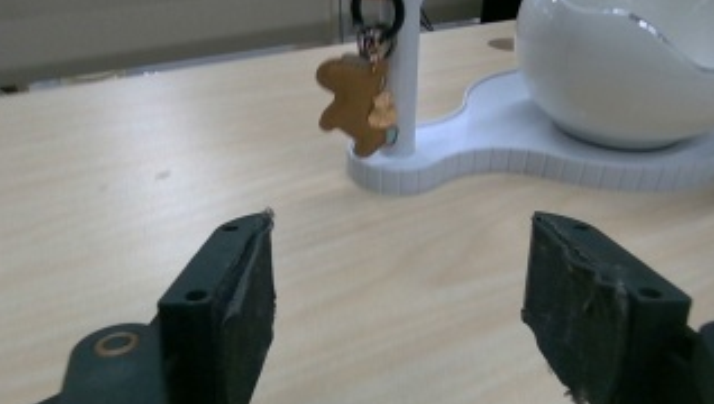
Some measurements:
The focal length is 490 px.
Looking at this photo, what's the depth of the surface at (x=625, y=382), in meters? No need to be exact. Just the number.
0.07
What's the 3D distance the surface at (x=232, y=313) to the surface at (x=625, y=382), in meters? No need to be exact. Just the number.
0.06
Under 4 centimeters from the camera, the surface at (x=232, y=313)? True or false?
false
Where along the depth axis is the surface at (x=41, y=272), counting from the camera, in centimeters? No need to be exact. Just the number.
21
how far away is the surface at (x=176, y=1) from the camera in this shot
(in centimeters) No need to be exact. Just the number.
147
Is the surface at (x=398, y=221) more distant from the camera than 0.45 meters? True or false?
false
